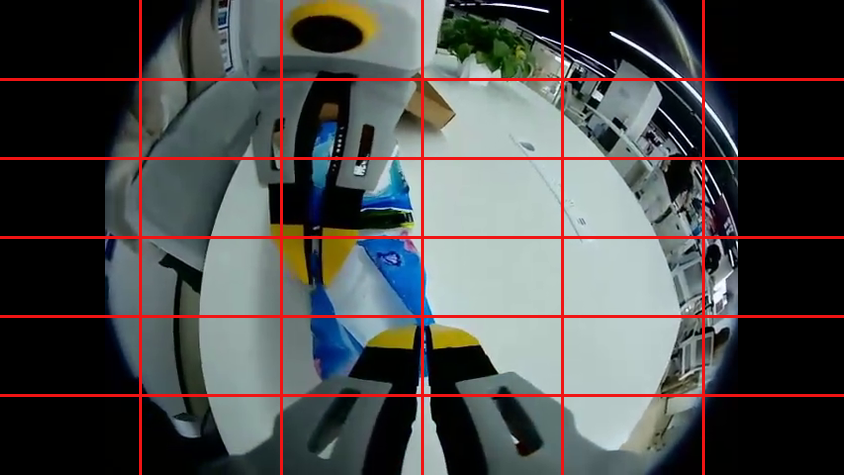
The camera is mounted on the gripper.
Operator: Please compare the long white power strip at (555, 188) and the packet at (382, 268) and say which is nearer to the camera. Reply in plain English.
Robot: Comparing the long white power strip at (555, 188) with the packet at (382, 268), the nearer to the camera is the packet.
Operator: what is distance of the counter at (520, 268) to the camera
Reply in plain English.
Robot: The counter at (520, 268) lies at roughly 23.2 cm from the camera.
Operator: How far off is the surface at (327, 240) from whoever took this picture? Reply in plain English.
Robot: The surface at (327, 240) sits 10.9 cm from the camera.
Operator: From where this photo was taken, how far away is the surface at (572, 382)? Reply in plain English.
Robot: The depth of the surface at (572, 382) is 15.5 cm.
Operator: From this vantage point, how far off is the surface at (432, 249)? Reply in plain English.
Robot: The z-distance from the camera to the surface at (432, 249) is 22.7 cm.
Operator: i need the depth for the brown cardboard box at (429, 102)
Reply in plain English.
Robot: Looking through the camera, the brown cardboard box at (429, 102) is about 28.3 cm away.
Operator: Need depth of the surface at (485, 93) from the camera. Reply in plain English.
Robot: From the viewpoint of this photo, the surface at (485, 93) is 58.0 cm away.
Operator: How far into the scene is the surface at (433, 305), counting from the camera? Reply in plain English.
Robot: Seen from the camera, the surface at (433, 305) lies at a depth of 19.3 cm.
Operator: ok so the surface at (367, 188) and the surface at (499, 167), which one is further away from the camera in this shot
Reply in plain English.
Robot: Depth comparison of the surface at (367, 188) and the surface at (499, 167): the farther is the surface at (499, 167).
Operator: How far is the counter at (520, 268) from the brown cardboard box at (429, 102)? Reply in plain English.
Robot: Going straight from the counter at (520, 268) to the brown cardboard box at (429, 102) covers 27.7 cm.
